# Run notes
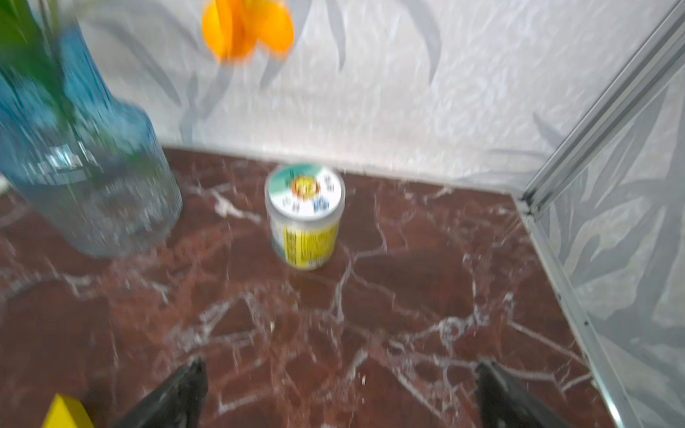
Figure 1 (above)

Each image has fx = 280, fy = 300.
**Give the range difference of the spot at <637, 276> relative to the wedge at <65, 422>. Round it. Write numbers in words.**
five inches

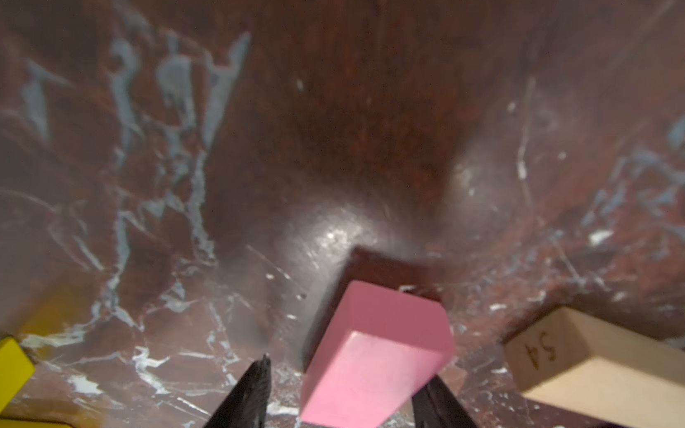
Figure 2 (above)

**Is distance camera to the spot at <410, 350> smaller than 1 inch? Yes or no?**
no

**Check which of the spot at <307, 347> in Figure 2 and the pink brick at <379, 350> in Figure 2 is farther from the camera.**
the spot at <307, 347> in Figure 2

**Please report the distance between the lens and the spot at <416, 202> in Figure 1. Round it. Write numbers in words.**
seventeen inches

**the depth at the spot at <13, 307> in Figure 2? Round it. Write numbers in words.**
four inches

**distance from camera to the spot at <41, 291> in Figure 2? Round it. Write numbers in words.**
four inches

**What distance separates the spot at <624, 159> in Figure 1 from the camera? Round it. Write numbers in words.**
fifteen inches

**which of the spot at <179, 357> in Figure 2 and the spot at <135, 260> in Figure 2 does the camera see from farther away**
the spot at <179, 357> in Figure 2

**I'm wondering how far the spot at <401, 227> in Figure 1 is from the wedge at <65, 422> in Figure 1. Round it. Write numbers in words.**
fourteen inches

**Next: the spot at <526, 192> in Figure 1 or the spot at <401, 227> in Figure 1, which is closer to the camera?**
the spot at <401, 227> in Figure 1

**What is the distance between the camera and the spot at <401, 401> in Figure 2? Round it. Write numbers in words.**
three inches

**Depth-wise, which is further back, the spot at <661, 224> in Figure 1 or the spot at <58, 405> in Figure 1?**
the spot at <661, 224> in Figure 1

